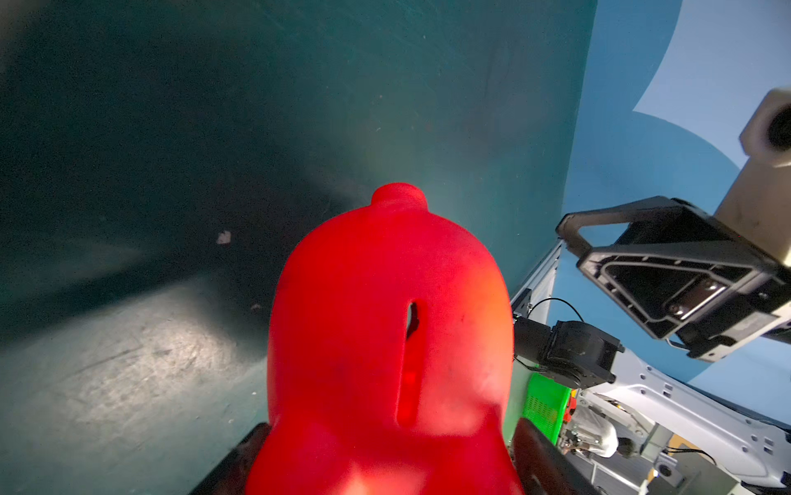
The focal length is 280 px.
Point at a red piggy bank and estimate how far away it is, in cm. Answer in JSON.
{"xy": [388, 378], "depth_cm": 7.3}
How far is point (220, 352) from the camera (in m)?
0.143
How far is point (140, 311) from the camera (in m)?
0.115
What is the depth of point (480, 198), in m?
0.308
